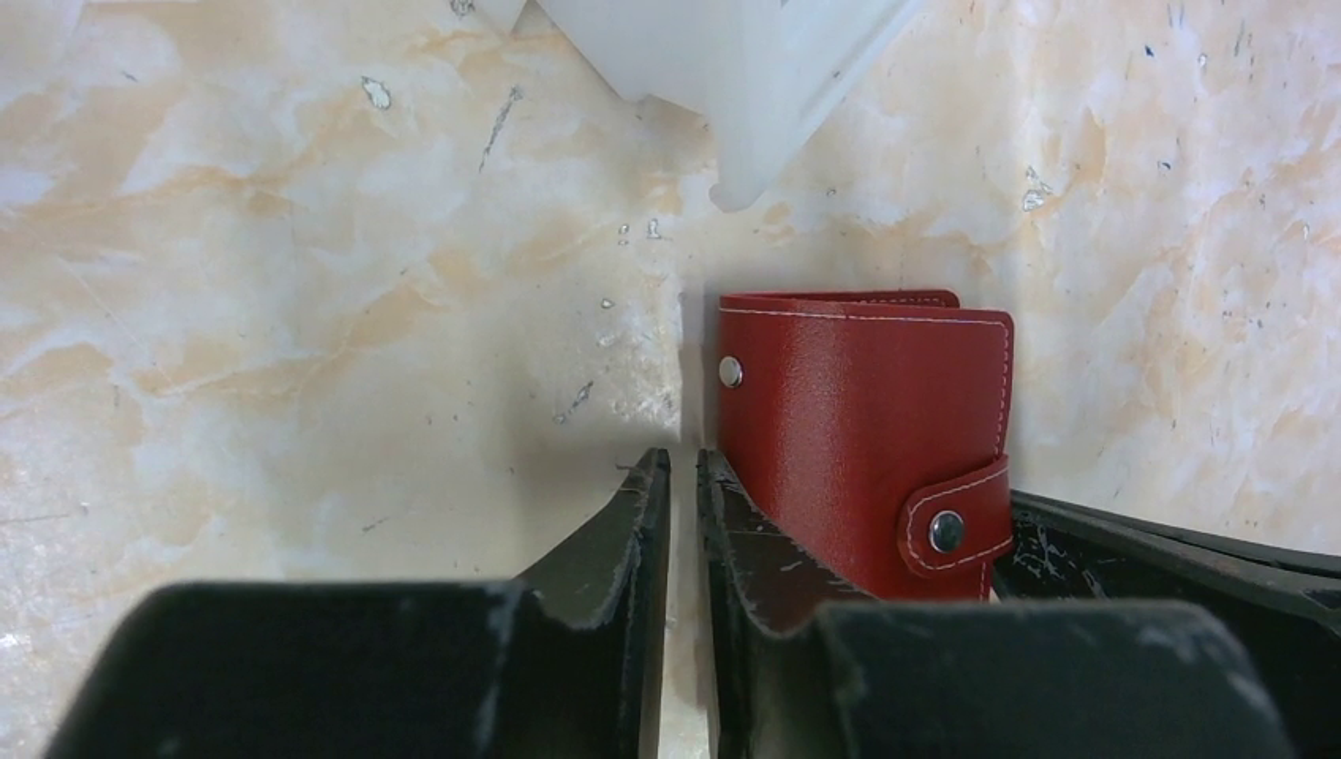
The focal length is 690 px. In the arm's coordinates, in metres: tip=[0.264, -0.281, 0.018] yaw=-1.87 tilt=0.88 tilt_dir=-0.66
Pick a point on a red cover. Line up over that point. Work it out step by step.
Red cover: pixel (868, 402)
Going straight down, the gripper lands at: (681, 468)
Gap right in the image ~ 0.036 m
Gap up in the image ~ 0.015 m
Image right, in the arm's axes = (cos(yaw), sin(yaw)) = (cos(-1.87), sin(-1.87)) = (-0.295, -0.956)
Image up, in the arm's axes = (-sin(yaw), cos(yaw)) = (0.956, -0.295)
Move = gap right * image right + gap up * image up = 0.036 * (-0.295, -0.956) + 0.015 * (0.956, -0.295) = (0.004, -0.039) m
New position = tip + move = (0.264, -0.281) + (0.004, -0.039) = (0.268, -0.320) m
Length of the move = sqrt(0.004**2 + (-0.039)**2) = 0.039 m
Already lined up (within 0.02 m)? 0.039 >= 0.02, so no
